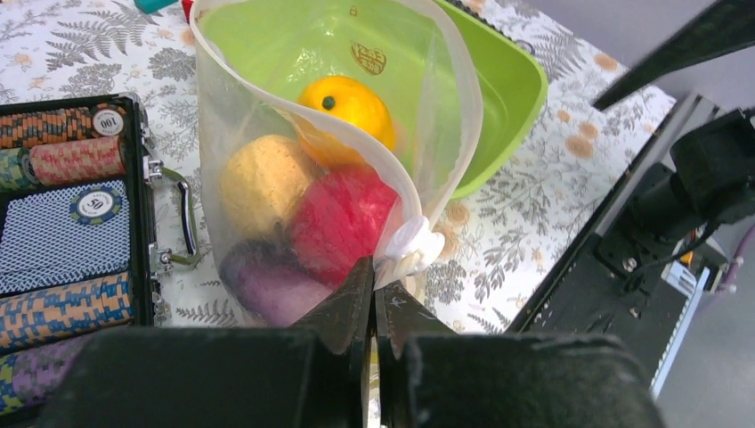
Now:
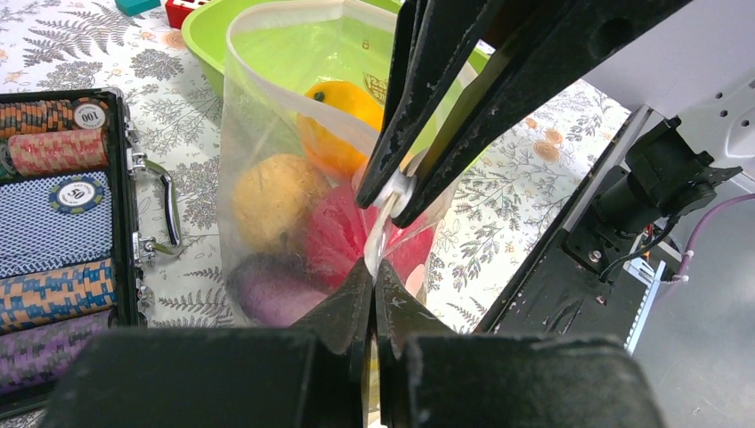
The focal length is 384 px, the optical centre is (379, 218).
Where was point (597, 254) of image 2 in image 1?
[633, 262]
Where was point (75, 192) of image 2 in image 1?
[94, 202]
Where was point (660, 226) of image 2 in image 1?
[701, 230]
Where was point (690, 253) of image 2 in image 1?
[739, 261]
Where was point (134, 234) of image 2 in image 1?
[151, 246]
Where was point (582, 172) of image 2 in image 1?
[618, 170]
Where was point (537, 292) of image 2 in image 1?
[565, 302]
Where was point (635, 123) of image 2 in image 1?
[680, 113]
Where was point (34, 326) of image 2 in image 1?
[56, 340]
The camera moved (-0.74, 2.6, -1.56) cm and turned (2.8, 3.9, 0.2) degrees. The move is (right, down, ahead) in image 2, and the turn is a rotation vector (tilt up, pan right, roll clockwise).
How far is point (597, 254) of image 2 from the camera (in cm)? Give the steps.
In image 1: (633, 262)
Lens distortion: small
Without the rotation = (633, 262) rotated by (-2.8, -3.9, -0.2) degrees = (599, 278)
Disparity in y = 278 - 254 = 24 px
Pixels from centre = 278 - 218 = 60 px
Depth = (focal length * move down - pixels from centre * move ahead) / disparity = (384 * 2.6 - 60 * (-1.56)) / 24 = (998.4 - (-93.6)) / 24 = 1092 / 24 = 45.5 cm
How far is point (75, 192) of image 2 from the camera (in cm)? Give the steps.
In image 1: (94, 202)
Lens distortion: small
Without the rotation = (94, 202) rotated by (-2.8, -3.9, -0.2) degrees = (51, 222)
Disparity in y = 222 - 192 = 30 px
Pixels from centre = 222 - 218 = 4 px
Depth = (focal length * move down - pixels from centre * move ahead) / disparity = (384 * 2.6 - 4 * (-1.56)) / 30 = (998.4 - (-6.24)) / 30 = 1004.64 / 30 = 33.5 cm
